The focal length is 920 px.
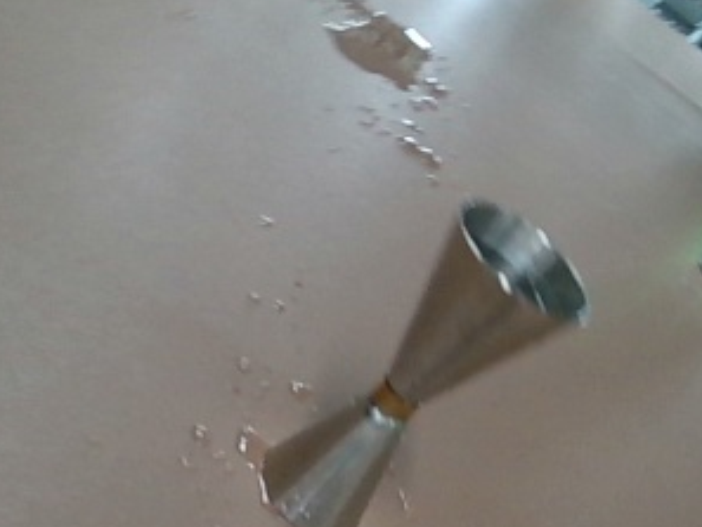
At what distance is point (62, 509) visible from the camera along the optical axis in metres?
0.254

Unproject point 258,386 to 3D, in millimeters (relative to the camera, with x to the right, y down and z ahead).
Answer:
(-35, 47, 343)

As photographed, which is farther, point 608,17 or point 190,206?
point 608,17

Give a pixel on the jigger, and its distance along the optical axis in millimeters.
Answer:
(417, 374), 273 millimeters

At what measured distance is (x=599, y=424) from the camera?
1.565ft

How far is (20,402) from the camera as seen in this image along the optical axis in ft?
0.897

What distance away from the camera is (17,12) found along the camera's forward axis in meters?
0.439

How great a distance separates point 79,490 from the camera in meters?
0.262

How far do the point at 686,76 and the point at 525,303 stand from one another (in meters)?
1.363

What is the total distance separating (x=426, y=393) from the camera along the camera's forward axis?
0.277 m

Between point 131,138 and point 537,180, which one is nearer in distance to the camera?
point 131,138

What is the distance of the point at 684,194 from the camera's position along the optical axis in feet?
3.082

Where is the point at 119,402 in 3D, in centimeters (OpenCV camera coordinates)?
(-7.6, 4.6, 29.7)

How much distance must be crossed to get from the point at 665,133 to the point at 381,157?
63.7 centimetres

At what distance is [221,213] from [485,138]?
13.19 inches

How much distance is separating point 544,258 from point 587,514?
0.613 feet

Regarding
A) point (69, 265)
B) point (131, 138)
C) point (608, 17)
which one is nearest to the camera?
point (69, 265)

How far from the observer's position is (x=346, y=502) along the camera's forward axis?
1.015 feet
